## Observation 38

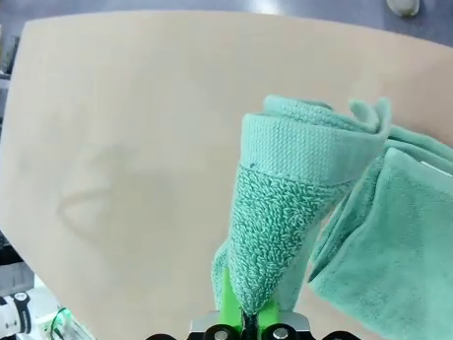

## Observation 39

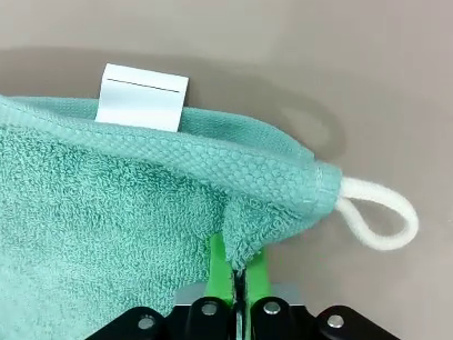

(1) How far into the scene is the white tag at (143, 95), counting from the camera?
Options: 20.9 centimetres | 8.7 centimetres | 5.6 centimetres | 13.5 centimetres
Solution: 13.5 centimetres
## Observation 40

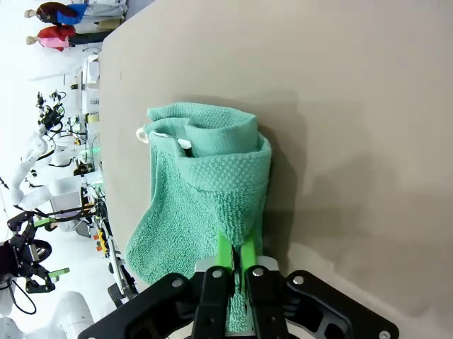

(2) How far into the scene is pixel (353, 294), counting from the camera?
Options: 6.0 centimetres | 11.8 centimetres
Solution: 11.8 centimetres
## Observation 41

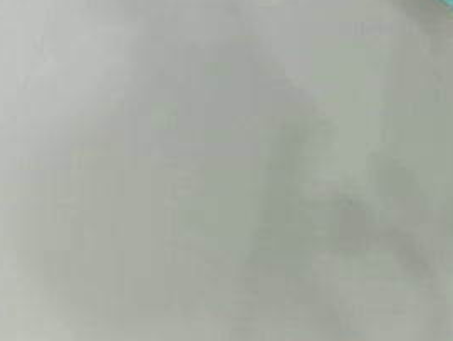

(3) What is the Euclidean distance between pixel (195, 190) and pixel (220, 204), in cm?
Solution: 1.5 centimetres.
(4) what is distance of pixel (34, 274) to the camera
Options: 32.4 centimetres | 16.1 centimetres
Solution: 32.4 centimetres
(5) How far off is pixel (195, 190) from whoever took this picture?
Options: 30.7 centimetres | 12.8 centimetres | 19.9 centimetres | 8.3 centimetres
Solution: 30.7 centimetres
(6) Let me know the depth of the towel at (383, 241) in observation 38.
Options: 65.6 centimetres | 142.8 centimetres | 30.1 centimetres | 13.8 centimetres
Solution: 30.1 centimetres
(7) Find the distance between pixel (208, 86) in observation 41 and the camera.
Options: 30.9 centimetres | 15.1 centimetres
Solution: 30.9 centimetres
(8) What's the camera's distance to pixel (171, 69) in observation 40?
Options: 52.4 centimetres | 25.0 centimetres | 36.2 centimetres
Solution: 25.0 centimetres
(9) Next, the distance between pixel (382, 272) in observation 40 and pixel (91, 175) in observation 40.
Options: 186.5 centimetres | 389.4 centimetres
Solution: 186.5 centimetres
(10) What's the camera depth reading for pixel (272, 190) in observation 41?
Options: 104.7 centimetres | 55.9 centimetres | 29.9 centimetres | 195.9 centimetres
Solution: 29.9 centimetres
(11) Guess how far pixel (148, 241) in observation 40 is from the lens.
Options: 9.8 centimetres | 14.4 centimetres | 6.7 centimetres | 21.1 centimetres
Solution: 21.1 centimetres
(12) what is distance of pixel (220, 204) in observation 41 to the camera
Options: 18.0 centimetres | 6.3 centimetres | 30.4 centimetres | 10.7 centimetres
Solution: 30.4 centimetres
